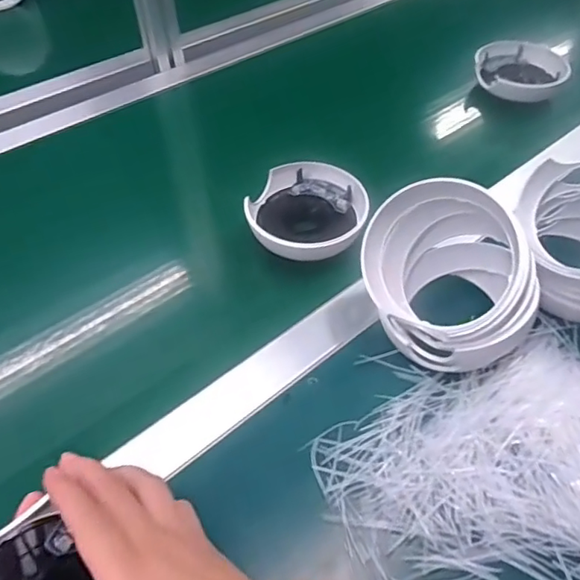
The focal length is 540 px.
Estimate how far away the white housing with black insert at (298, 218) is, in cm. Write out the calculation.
Edge pixels: (243, 210), (369, 210)
True span: about 12.8 cm
Span in the image = 369 - 243 = 126 px
Depth = focal length * true span / span in the image = 540 * 12.8 / 126 = 54.9 cm
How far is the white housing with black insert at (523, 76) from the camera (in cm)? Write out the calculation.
Edge pixels: (474, 67), (571, 75)
True span: about 13.3 cm
Span in the image = sqrt((571 - 474)^2 + (75 - 67)^2) = 97 px
Depth = focal length * true span / span in the image = 540 * 13.3 / 97 = 74.0 cm
